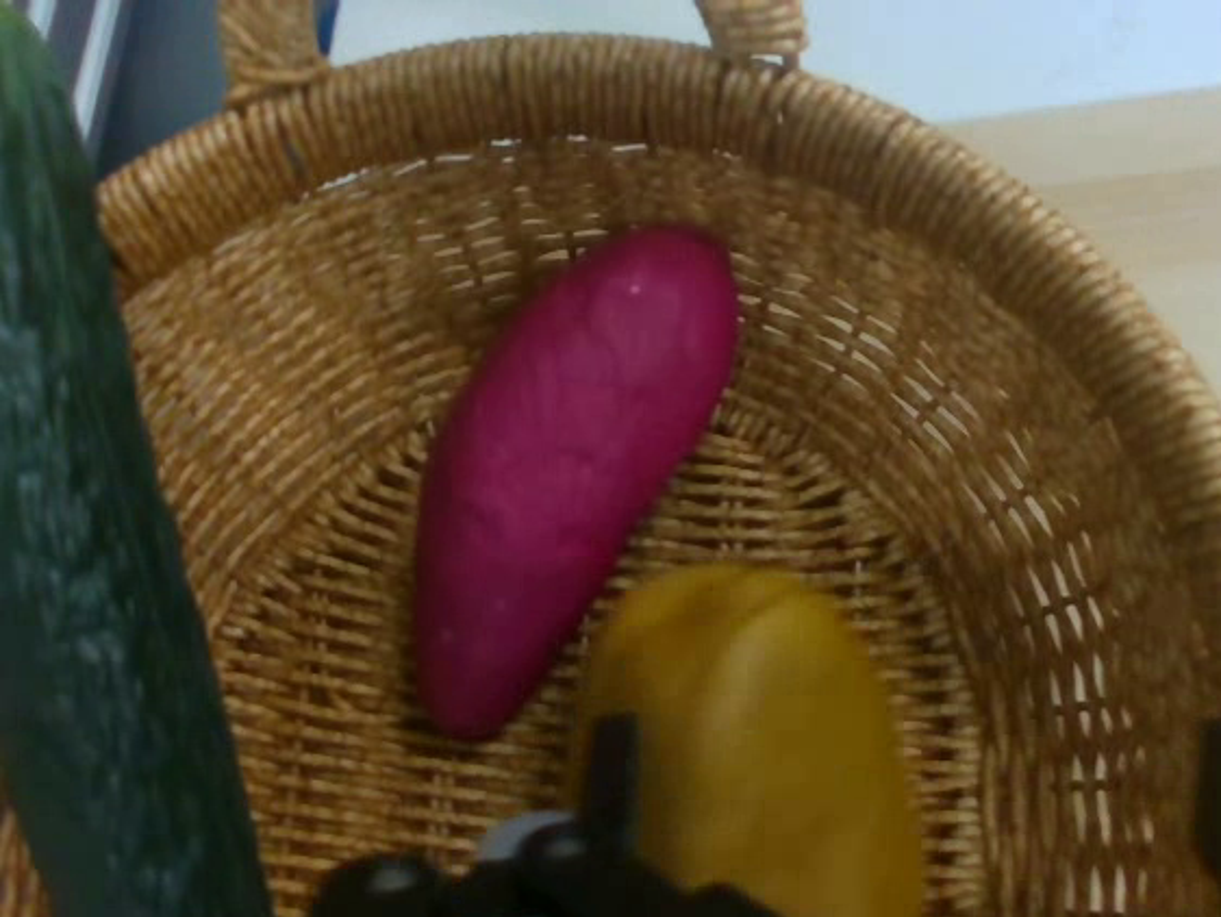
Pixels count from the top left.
Prompt: What length does the magenta sweet potato have?
1: 10.4 centimetres
2: 20.4 centimetres
Response: 1

Prompt: The magenta sweet potato less wide than 2 centimetres?
1: No
2: Yes
Response: 1

Prompt: What depth would a depth sensor at the camera report for the magenta sweet potato?
1: 14.9 centimetres
2: 24.8 centimetres
Response: 2

Prompt: Estimate the camera's range to the yellow fruit.
1: 3.2 centimetres
2: 11.5 centimetres
3: 6.1 centimetres
4: 21.7 centimetres
Response: 4

